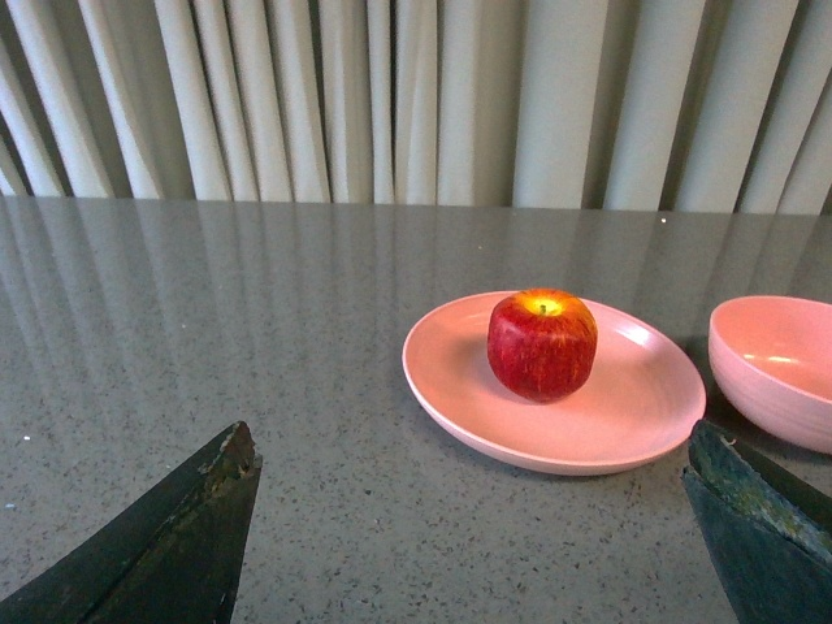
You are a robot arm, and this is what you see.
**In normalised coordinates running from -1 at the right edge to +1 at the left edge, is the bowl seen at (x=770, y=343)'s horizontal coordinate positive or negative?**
negative

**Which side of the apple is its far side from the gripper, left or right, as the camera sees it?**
right

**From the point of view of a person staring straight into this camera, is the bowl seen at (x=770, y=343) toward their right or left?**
left

